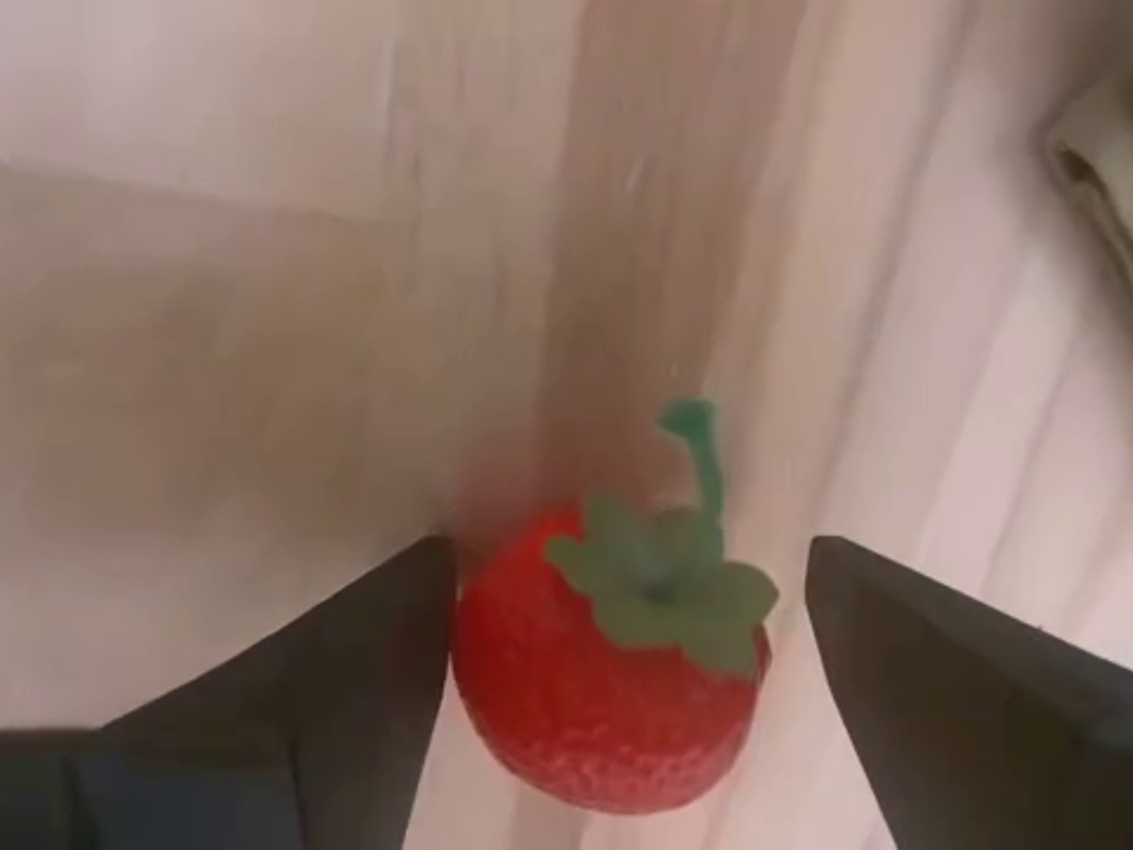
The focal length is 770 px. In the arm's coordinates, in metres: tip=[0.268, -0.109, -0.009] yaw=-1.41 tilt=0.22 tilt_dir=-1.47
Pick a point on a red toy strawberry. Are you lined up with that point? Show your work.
Red toy strawberry: at (610, 662)
Going straight down, the gripper lands at: (643, 560)
Error right in the image ≈ -0.010 m
Error up in the image ≈ -0.001 m
Image right, in the arm's axes = (cos(yaw), sin(yaw)) = (cos(-1.41), sin(-1.41)) = (0.160, -0.987)
Image up, in the arm's axes = (-sin(yaw), cos(yaw)) = (0.987, 0.160)
Move = error right × image right + error up × image up = -0.010 × (0.160, -0.987) + (-0.001) × (0.987, 0.160) = (-0.003, 0.010) m
Goal = tip + move = (0.268, -0.109) + (-0.003, 0.010) = (0.265, -0.099) m
Distance to move = √((-0.003)² + 0.010²) = 0.010 m
Lined up (within 0.02 m)? 0.010 < 0.02, so yes
